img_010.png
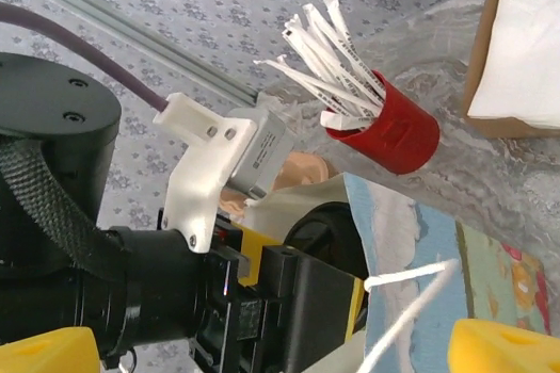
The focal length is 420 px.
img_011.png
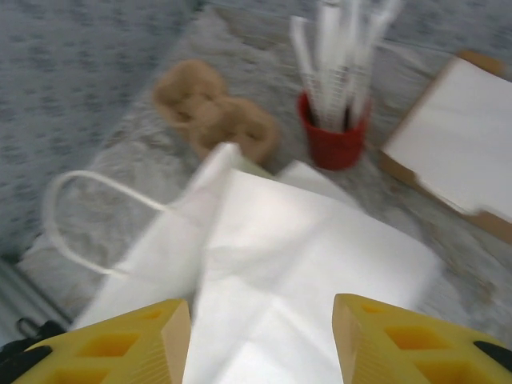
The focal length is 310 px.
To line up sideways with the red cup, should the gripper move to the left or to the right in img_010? right
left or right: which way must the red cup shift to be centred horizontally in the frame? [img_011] left
